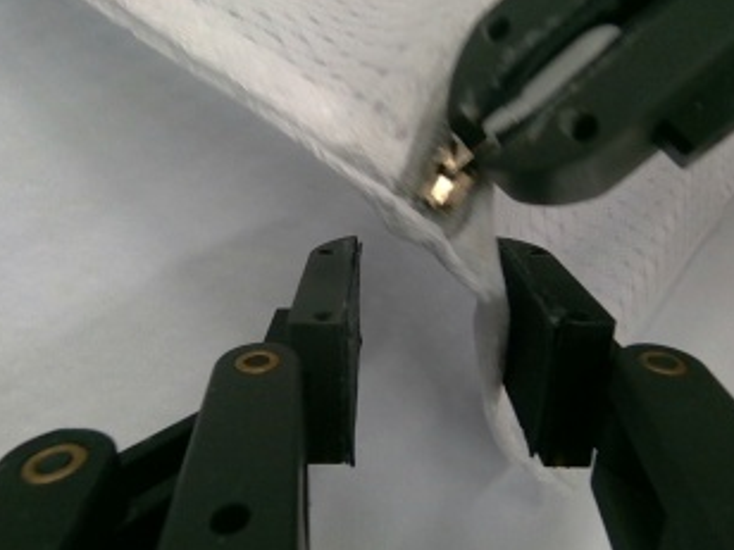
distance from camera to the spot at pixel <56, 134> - 11 cm.
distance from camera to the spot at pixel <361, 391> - 12 cm.
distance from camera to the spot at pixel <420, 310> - 13 cm.
